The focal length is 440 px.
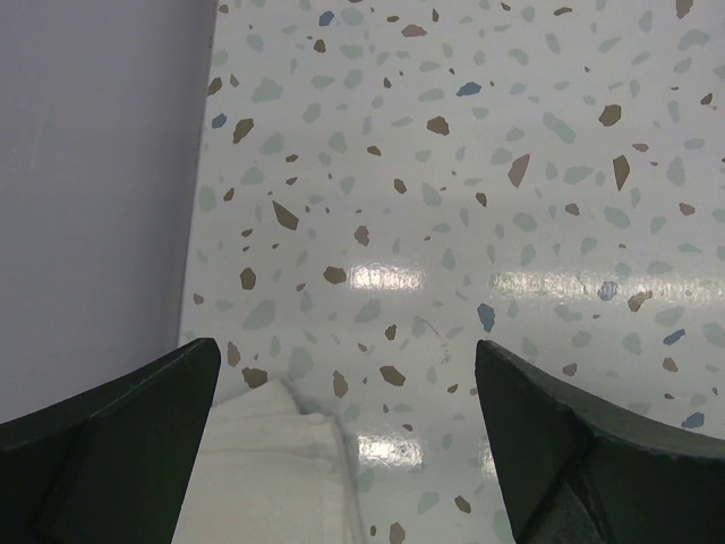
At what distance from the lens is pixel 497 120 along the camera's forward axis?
13.83 inches

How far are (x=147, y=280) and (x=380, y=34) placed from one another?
294mm

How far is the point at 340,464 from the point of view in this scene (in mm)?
319

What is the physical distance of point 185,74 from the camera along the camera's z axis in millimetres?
405

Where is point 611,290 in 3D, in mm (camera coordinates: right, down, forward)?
(177, 11, 321)

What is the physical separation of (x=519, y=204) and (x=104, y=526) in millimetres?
323

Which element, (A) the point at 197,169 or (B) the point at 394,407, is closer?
(B) the point at 394,407

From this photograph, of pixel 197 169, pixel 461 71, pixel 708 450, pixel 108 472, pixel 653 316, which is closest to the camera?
pixel 708 450

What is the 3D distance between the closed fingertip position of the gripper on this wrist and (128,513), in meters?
0.075

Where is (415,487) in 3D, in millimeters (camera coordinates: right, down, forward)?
(34, 159, 330)

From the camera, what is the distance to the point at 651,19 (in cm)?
33.9

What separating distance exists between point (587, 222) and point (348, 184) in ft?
0.619

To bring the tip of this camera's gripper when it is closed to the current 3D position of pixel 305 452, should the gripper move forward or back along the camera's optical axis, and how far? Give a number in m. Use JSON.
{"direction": "forward", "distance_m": 0.174}

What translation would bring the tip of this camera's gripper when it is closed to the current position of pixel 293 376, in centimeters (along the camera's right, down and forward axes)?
(-5.3, 5.7, 20.9)

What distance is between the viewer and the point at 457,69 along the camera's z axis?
363mm

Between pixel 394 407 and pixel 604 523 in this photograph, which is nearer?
pixel 604 523

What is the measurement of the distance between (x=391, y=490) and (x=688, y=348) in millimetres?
237

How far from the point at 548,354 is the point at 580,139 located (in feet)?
0.544

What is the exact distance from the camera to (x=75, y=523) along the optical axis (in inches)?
2.95

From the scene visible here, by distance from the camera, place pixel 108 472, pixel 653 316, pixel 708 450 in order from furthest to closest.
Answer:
pixel 653 316, pixel 108 472, pixel 708 450

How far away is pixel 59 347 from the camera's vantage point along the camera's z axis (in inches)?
12.38

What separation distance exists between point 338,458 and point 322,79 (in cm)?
31.1

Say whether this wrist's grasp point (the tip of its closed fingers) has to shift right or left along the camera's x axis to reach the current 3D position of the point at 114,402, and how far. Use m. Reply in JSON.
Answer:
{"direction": "left", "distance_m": 0.044}

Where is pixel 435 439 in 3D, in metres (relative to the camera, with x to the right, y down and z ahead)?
(0.049, 0.123, 0.331)

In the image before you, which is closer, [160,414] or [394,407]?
[160,414]

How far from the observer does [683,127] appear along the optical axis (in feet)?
1.068

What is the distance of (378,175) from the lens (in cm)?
36.4
